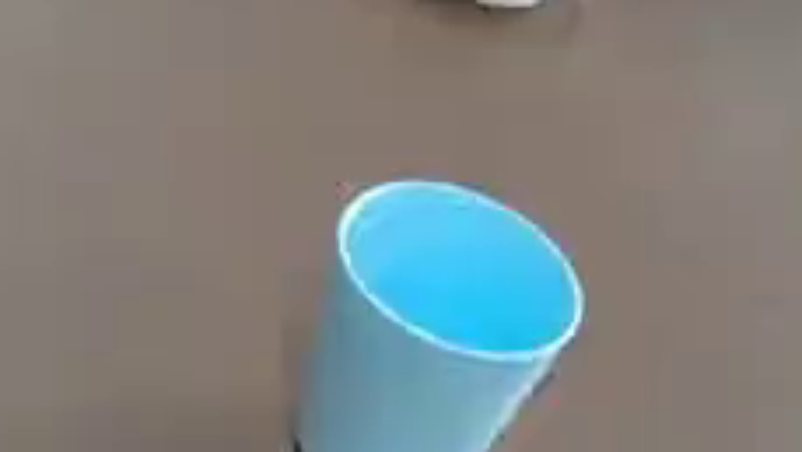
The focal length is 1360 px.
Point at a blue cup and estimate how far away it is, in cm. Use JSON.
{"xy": [429, 359], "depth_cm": 37.2}
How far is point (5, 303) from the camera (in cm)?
45.0
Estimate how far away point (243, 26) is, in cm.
63.8
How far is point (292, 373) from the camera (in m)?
0.465
